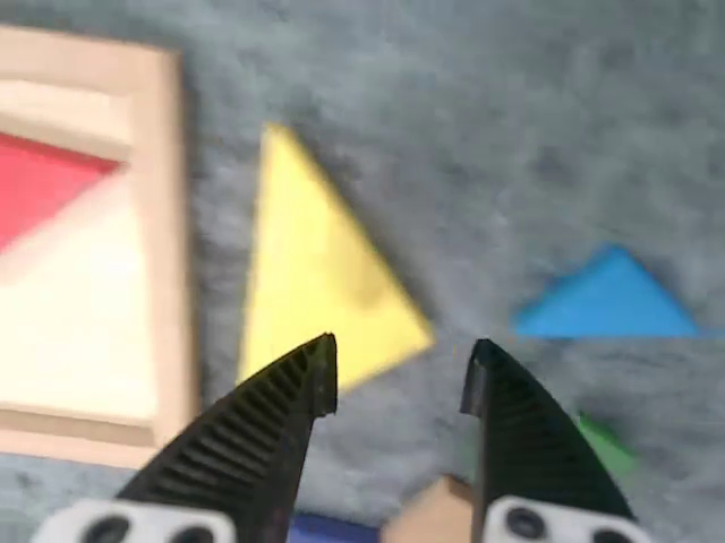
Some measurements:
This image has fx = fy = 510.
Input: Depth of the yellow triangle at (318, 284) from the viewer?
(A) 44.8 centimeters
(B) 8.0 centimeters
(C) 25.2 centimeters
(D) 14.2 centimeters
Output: (D)
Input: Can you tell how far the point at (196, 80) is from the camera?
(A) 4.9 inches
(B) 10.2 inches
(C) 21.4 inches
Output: (A)
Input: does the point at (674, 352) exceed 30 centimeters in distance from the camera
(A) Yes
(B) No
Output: (B)
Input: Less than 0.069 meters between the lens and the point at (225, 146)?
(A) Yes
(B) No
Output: (B)
